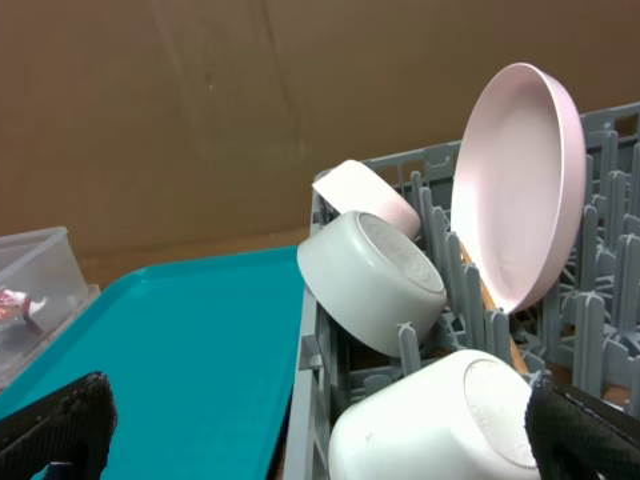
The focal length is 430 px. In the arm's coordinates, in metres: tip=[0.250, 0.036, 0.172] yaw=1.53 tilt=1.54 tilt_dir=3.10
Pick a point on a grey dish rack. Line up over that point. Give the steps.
Grey dish rack: pixel (638, 324)
Where the gripper would land: below the image
Offset right in the image ≈ 0.198 m
Offset up in the image ≈ 0.182 m
Image right, in the arm's axes = (cos(yaw), sin(yaw)) = (cos(1.53), sin(1.53)) = (0.041, 0.999)
Image up, in the arm's axes = (-sin(yaw), cos(yaw)) = (-0.999, 0.041)
Move = offset right × image right + offset up × image up = 0.198 × (0.041, 0.999) + 0.182 × (-0.999, 0.041) = (-0.174, 0.205) m
New position = tip + move = (0.250, 0.036) + (-0.174, 0.205) = (0.076, 0.241) m
Length of the move = √((-0.174)² + 0.205²) = 0.269 m
Lined up before the move (within 0.02 m)? 0.269 ≥ 0.02, so no
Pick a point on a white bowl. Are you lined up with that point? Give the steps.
White bowl: pixel (371, 275)
Where the gripper would land: below the image
Offset right in the image ≈ 0.016 m
Offset up in the image ≈ 0.164 m
Image right, in the arm's axes = (cos(yaw), sin(yaw)) = (cos(1.53), sin(1.53)) = (0.041, 0.999)
Image up, in the arm's axes = (-sin(yaw), cos(yaw)) = (-0.999, 0.041)
Move = offset right × image right + offset up × image up = 0.016 × (0.041, 0.999) + 0.164 × (-0.999, 0.041) = (-0.163, 0.023) m
New position = tip + move = (0.250, 0.036) + (-0.163, 0.023) = (0.087, 0.059) m
Length of the move = √((-0.163)² + 0.023²) = 0.165 m
Lined up (within 0.02 m)? 0.165 ≥ 0.02, so no
